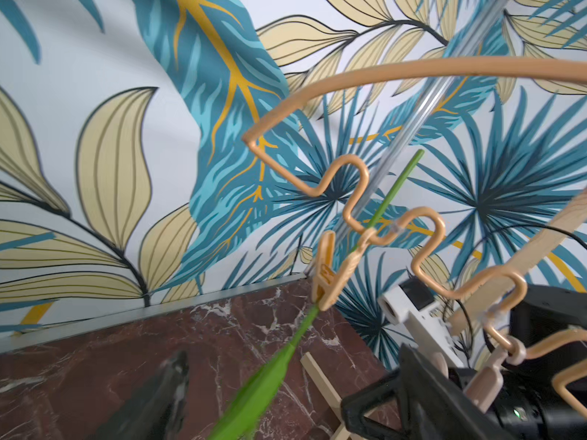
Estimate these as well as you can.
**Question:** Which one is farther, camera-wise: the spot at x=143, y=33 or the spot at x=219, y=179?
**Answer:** spot at x=219, y=179

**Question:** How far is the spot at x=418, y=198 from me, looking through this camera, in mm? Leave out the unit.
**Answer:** 695

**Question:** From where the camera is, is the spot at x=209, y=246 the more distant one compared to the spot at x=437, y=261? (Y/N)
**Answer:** N

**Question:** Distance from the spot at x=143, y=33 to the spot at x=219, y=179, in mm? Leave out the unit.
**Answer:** 199

